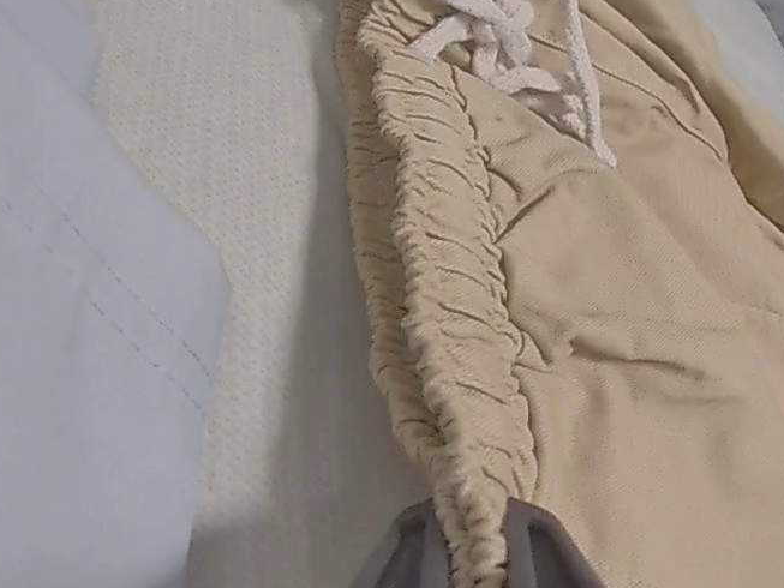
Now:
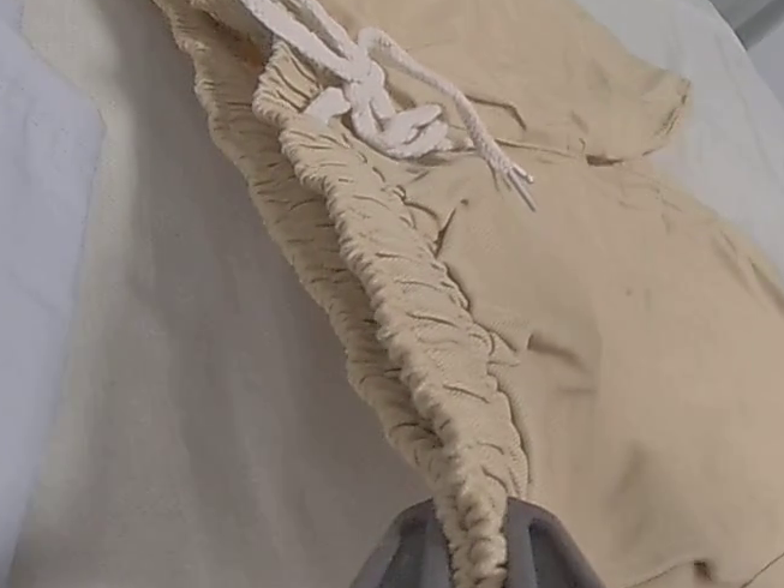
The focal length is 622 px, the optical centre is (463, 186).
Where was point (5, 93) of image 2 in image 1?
[39, 237]
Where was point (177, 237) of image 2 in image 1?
[346, 506]
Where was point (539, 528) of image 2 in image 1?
on the gripper
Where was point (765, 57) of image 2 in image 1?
out of view
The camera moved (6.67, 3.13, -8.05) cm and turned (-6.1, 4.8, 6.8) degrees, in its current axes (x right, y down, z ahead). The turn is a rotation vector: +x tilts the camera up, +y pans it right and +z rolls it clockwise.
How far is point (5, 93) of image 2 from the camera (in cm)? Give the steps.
Same point in image 1: (39, 237)
Lens distortion: too large to triangulate
Estimated depth ≈ 14.5 cm
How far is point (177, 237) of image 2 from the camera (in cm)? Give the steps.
Same point in image 1: (346, 506)
Lens distortion: too large to triangulate
Estimated depth ≈ 18.4 cm
